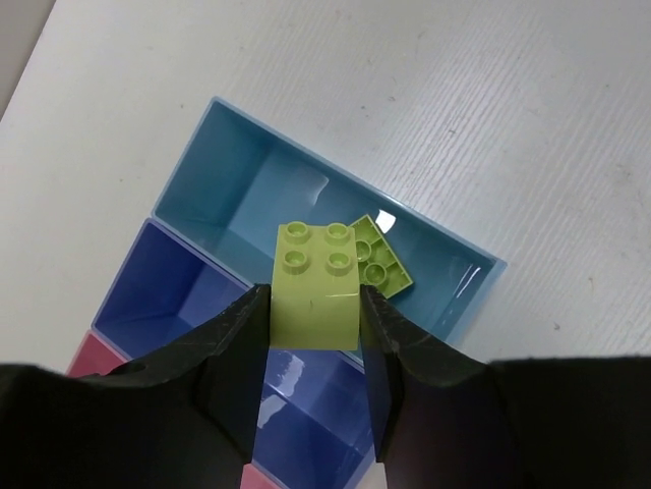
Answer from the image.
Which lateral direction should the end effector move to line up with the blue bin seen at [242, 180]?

Left

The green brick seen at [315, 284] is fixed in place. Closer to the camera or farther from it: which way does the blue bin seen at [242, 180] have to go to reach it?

Closer

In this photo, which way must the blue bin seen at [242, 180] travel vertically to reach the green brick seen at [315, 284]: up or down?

Down

